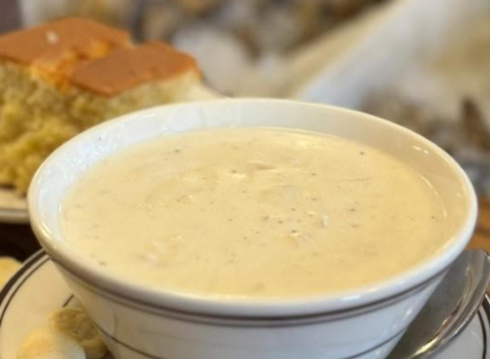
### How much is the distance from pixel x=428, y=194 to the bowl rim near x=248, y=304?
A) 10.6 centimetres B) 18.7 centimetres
A)

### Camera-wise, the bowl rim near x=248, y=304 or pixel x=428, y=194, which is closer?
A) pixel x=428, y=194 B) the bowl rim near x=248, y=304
B)

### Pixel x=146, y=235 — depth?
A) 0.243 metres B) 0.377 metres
B)

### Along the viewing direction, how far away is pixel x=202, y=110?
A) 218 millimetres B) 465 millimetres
B)

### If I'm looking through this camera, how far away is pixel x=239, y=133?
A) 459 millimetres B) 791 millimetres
A)

